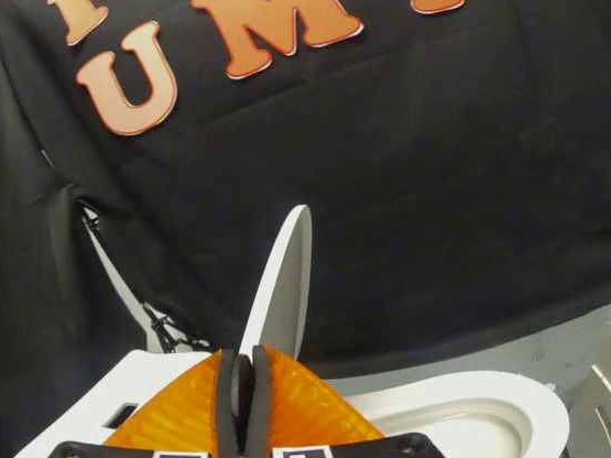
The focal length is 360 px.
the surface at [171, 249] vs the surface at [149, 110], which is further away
the surface at [171, 249]

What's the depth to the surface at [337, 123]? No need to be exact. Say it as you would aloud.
ninety centimetres

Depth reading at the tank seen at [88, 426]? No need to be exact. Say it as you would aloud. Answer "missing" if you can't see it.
thirty-seven centimetres

